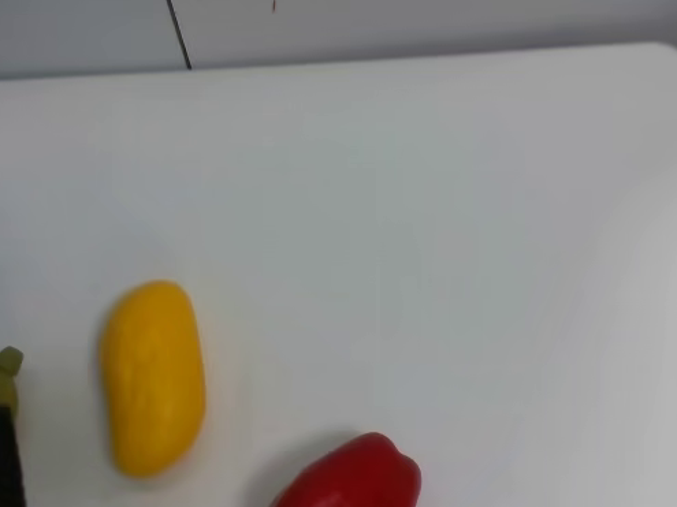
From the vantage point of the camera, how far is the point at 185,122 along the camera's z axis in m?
0.641

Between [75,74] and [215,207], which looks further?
[75,74]

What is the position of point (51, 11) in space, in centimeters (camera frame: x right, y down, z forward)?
(-20.8, -17.5, 60.5)

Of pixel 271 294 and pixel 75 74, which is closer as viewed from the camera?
pixel 271 294

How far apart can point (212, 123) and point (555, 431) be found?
33.9cm

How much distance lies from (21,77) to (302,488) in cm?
42.5

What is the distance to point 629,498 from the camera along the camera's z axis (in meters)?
0.474

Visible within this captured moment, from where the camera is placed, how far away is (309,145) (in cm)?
62.1

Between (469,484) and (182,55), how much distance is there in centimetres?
39.0

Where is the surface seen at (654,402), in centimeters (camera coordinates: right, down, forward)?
(19.1, 9.0, 50.0)

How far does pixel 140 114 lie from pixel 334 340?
9.87 inches

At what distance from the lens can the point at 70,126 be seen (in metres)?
0.647

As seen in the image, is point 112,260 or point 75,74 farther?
point 75,74

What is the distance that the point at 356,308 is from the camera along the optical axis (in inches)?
21.62

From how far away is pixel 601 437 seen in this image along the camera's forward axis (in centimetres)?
49.2

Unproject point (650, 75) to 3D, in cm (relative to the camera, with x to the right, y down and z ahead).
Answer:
(23.5, -13.4, 62.6)

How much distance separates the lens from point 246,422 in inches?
20.29

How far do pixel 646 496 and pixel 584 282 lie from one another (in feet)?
0.461

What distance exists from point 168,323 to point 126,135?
0.648 feet

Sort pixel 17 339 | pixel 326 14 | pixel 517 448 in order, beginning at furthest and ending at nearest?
pixel 326 14
pixel 17 339
pixel 517 448

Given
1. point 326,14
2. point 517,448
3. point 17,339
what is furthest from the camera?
point 326,14

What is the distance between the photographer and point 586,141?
601 mm

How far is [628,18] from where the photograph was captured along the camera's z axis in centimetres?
63.2
